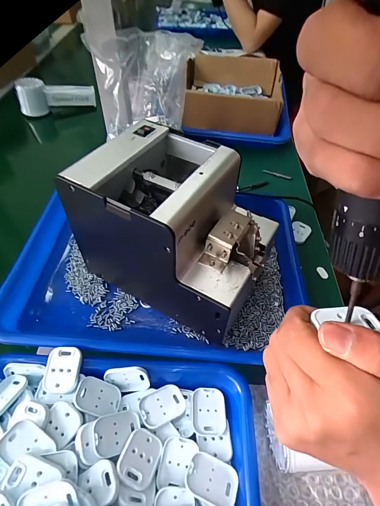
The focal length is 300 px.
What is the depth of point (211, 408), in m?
0.268
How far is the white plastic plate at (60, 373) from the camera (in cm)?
26.9
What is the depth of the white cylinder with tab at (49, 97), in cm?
60.6
